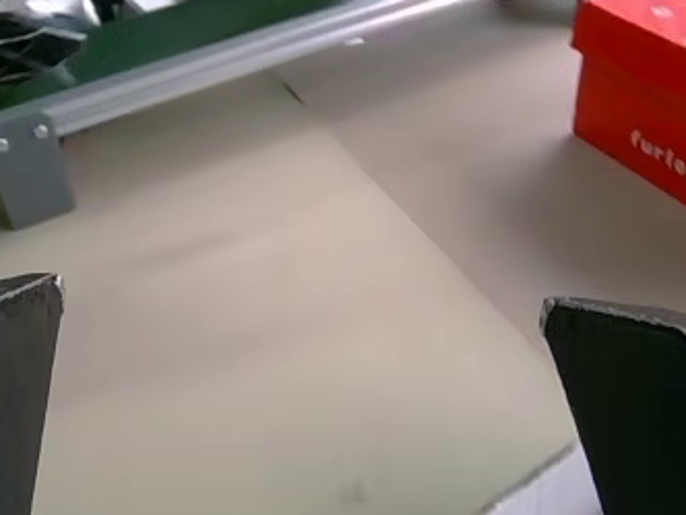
**For my depth test, please say which of pixel (x=637, y=383) and pixel (x=391, y=1) is the farther object.**
pixel (x=391, y=1)

**Is it the case that pixel (x=375, y=11) is closer to the camera than pixel (x=645, y=71)? (Y/N)**
N

**quick q: pixel (x=333, y=176) under 200 millimeters from the cam? (Y/N)**
N

**What's the spatial distance between pixel (x=375, y=11) and pixel (x=333, y=176)?**
96 millimeters

